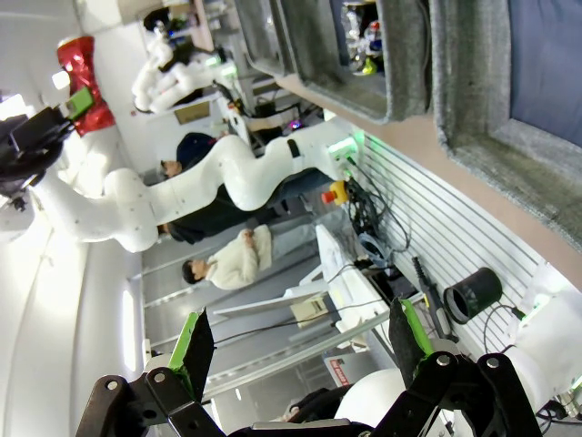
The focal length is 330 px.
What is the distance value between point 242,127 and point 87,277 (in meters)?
1.841

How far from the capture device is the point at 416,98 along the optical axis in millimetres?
364

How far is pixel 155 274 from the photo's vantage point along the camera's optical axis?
12.630ft

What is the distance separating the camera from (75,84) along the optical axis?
0.312 meters

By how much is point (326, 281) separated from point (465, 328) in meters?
0.595

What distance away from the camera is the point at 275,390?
8.901 feet

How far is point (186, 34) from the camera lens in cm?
214.2

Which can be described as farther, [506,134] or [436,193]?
[436,193]

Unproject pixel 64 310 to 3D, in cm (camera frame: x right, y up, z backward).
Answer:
(-162.5, -60.6, -194.8)

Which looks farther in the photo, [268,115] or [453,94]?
[268,115]

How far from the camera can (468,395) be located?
8.5 cm

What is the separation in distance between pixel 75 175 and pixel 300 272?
2.770m

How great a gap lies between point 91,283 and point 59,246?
472mm

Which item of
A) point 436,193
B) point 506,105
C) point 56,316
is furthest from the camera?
point 56,316

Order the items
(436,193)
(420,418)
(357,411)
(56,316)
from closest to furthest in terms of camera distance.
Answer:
(420,418) → (357,411) → (436,193) → (56,316)

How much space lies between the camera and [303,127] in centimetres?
276.6

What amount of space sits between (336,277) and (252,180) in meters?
0.544

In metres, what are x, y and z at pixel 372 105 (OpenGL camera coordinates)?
(0.120, 0.176, -0.449)

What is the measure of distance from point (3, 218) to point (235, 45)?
6.663 feet

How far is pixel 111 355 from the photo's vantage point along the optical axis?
7.543 feet

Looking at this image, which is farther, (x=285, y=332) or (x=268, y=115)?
(x=285, y=332)

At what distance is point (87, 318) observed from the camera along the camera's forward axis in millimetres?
2214

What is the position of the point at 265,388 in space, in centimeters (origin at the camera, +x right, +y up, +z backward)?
(-21.9, -144.1, -272.2)
